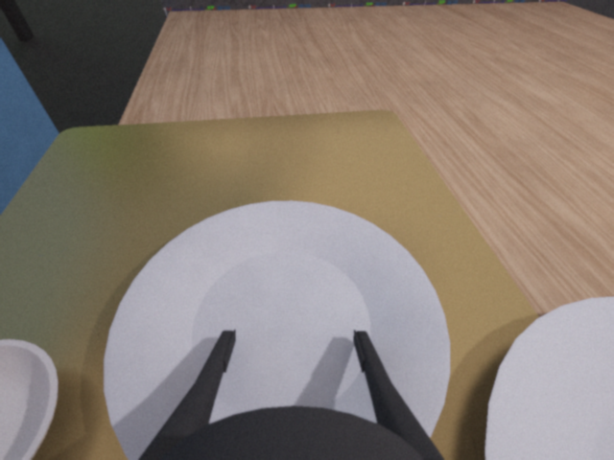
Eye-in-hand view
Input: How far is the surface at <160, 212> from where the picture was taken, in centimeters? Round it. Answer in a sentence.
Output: From where the picture was taken, the surface at <160, 212> is about 26 centimeters away.
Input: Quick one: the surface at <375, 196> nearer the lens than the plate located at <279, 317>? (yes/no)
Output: no
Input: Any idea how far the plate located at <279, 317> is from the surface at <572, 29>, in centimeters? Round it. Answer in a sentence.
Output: The surface at <572, 29> lies at a distance from the plate located at <279, 317> of about 83 centimeters.
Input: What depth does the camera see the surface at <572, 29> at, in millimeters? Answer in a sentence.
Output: Seen from the camera, the surface at <572, 29> lies at a depth of 635 millimeters.
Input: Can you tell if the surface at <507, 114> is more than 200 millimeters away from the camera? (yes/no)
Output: yes
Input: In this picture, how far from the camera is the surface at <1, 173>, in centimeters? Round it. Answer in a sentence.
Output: The distance from the camera to the surface at <1, 173> is 64 centimeters.
